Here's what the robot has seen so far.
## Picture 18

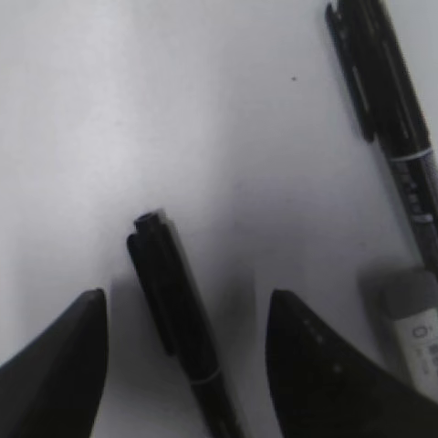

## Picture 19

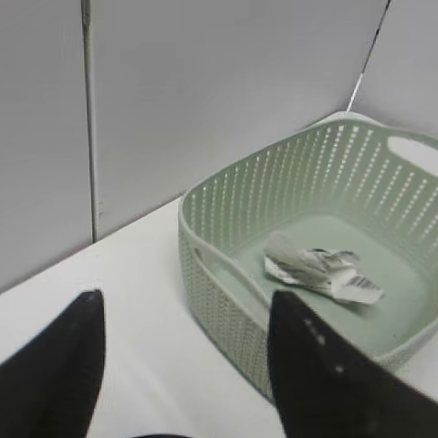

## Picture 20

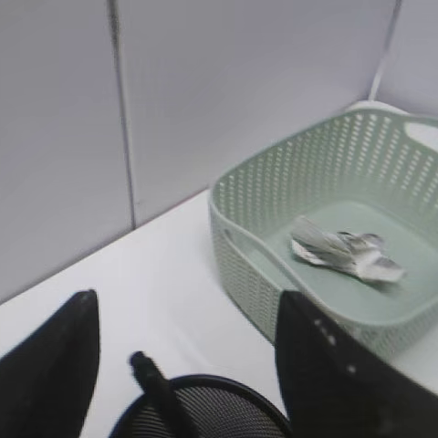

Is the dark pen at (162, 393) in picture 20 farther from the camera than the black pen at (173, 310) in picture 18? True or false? true
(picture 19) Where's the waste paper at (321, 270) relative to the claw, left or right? right
